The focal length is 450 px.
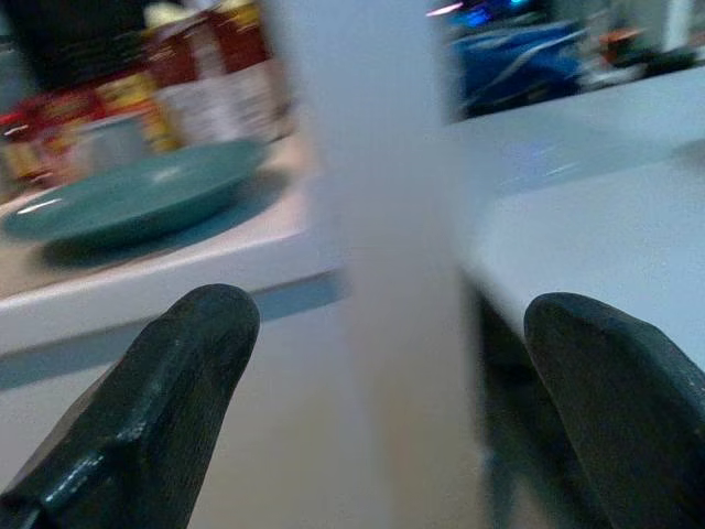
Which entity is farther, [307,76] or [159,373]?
[307,76]

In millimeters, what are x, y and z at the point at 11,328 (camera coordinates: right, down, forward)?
(-231, 42, 293)

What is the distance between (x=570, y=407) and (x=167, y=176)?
18.18 inches

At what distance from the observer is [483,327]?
0.345 metres

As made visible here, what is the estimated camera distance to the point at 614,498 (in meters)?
0.073

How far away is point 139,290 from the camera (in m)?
0.298

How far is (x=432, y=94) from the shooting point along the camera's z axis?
0.888 feet

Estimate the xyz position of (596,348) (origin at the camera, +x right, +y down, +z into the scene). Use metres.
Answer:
(0.041, 0.014, 0.077)

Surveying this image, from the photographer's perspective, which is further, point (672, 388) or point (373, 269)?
point (373, 269)

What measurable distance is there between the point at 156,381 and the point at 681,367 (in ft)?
0.245

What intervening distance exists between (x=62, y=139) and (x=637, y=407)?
0.692m

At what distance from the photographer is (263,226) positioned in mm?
322

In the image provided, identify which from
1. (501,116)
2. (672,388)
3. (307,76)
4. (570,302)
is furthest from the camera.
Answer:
(501,116)

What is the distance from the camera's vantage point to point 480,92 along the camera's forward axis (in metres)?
0.888

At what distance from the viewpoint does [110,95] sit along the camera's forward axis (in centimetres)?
56.1

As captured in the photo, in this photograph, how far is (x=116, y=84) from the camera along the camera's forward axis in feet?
1.832

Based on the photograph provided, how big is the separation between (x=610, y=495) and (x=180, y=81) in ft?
1.978

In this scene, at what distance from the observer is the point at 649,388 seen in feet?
0.212

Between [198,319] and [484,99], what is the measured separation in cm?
93.0

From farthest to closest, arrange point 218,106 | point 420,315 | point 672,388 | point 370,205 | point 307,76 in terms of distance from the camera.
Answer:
point 218,106 > point 420,315 > point 370,205 > point 307,76 > point 672,388

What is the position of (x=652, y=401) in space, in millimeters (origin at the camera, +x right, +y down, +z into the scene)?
(42, 20, 64)

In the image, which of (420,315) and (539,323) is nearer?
(539,323)

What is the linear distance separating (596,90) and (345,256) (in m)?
0.778
